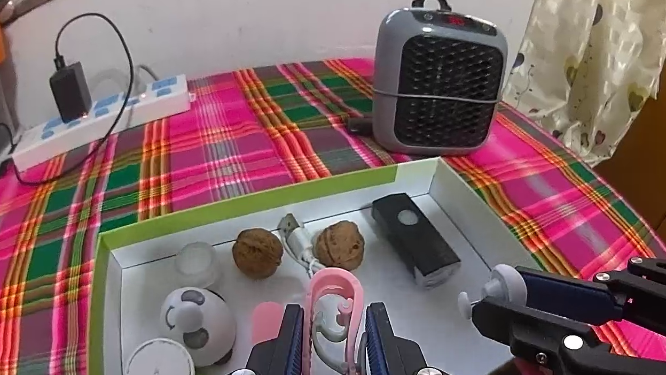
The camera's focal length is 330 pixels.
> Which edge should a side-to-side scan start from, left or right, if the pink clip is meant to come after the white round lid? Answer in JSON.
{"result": "left"}
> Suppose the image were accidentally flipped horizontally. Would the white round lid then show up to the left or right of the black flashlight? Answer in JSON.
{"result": "right"}
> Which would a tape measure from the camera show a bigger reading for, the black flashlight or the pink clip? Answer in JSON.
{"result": "the black flashlight"}
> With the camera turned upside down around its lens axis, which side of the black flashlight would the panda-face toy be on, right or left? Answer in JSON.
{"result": "right"}
